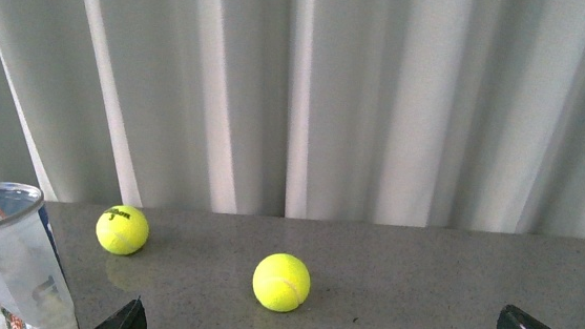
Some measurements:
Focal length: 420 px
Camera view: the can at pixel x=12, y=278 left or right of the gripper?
Left.
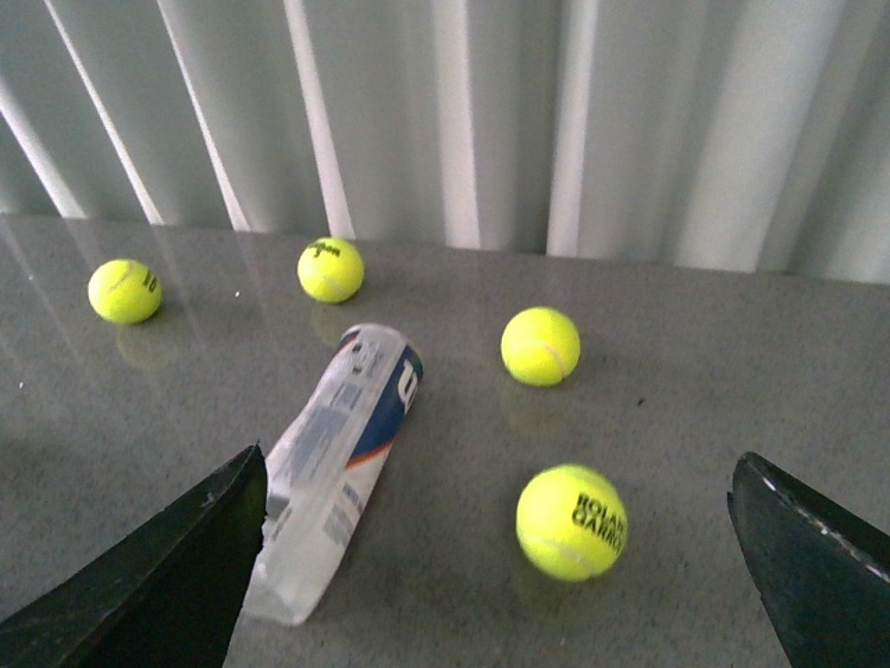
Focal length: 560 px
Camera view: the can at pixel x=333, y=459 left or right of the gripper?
Left.
